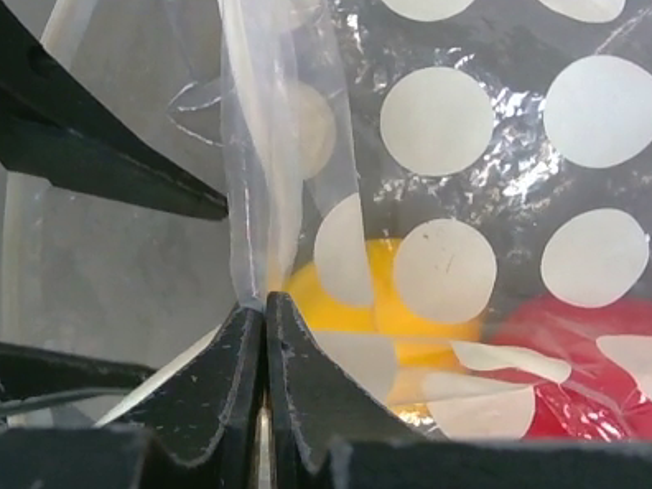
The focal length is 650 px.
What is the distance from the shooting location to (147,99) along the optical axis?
0.295m

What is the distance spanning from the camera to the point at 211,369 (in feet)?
0.316

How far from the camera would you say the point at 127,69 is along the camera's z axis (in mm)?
298

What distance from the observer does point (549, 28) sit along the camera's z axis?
0.238 metres

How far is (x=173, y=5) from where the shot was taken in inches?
11.60

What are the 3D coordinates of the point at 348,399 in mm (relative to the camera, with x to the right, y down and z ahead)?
(3, 21, 87)

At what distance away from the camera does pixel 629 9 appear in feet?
0.788

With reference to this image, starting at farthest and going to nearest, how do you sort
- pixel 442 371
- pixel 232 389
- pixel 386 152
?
pixel 386 152 → pixel 442 371 → pixel 232 389

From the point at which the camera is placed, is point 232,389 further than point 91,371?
No

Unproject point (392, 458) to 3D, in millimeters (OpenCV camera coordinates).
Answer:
(3, 11, 34)

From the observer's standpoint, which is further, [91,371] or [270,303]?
[91,371]

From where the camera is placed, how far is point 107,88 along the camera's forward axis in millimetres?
299

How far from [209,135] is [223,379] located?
20.8 cm

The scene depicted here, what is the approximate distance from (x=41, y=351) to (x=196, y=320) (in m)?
0.127

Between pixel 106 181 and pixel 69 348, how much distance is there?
0.429ft

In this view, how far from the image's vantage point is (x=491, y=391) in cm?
21.0

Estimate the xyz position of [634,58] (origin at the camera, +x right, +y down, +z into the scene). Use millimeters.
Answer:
(111, -67, 236)

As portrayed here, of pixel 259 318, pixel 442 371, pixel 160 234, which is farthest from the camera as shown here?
pixel 160 234

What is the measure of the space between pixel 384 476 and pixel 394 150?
0.205m

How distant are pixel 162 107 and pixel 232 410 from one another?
0.235m

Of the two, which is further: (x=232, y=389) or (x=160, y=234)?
(x=160, y=234)

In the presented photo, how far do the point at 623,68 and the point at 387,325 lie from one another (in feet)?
0.411

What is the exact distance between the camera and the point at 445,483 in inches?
1.29
